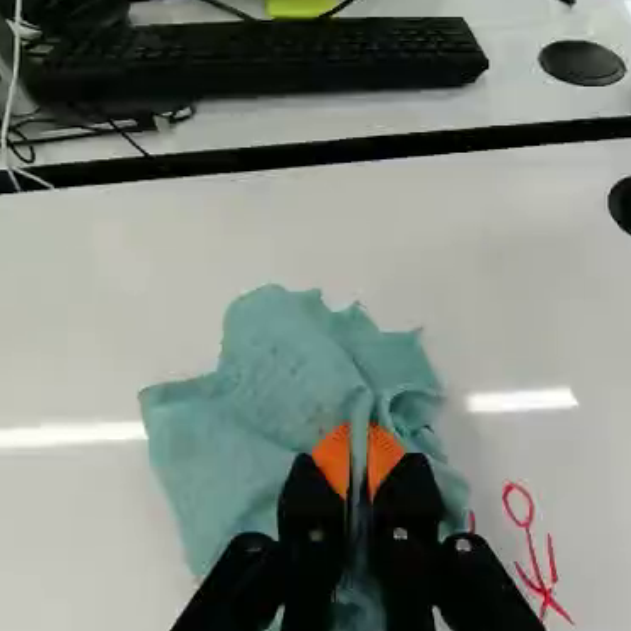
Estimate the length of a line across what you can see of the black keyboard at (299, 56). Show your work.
Actual size ~ 43.7 cm
Edge pixels: (27, 73), (477, 45)
Size in pixels = sqrt((477 - 27)**2 + (73 - 45)**2) = 451 px
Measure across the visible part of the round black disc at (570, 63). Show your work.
Actual size ~ 8.9 cm
Edge pixels: (540, 63), (623, 63)
Size in pixels = 623 - 540 = 83 px
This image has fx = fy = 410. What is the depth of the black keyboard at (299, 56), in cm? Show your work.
Distance from the camera = focal length * actual size / size in pixels = 410 * 43.7 / 451 = 39.7 cm
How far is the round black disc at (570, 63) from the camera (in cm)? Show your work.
Distance from the camera = focal length * actual size / size in pixels = 410 * 8.9 / 83 = 44.0 cm
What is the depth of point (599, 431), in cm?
24.6
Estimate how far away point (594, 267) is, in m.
0.305
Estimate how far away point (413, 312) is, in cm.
29.0
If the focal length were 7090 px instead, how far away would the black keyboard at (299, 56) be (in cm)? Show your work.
Distance from the camera = focal length * actual size / size in pixels = 7090 * 43.7 / 451 = 687.0 cm
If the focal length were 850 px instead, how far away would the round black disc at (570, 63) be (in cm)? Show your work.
Distance from the camera = focal length * actual size / size in pixels = 850 * 8.9 / 83 = 91.1 cm
